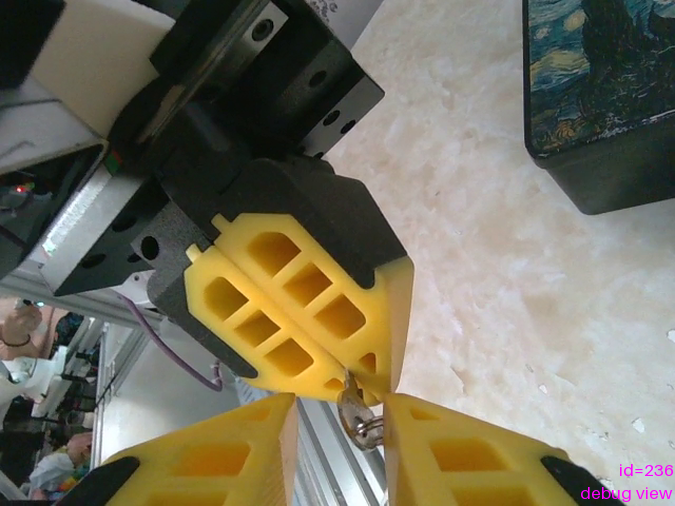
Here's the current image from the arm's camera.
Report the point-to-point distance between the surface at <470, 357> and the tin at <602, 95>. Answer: approx. 199mm
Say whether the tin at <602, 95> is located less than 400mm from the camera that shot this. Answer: yep
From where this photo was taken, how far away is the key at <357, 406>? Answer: approx. 100mm
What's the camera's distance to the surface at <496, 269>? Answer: approx. 337mm
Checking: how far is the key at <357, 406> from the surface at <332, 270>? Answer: approx. 33mm
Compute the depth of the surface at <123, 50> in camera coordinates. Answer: approx. 86mm
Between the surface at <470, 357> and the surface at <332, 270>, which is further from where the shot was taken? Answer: the surface at <470, 357>
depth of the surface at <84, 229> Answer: approx. 106mm
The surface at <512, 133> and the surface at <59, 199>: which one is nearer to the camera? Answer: the surface at <59, 199>
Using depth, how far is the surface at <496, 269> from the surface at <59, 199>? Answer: approx. 314mm
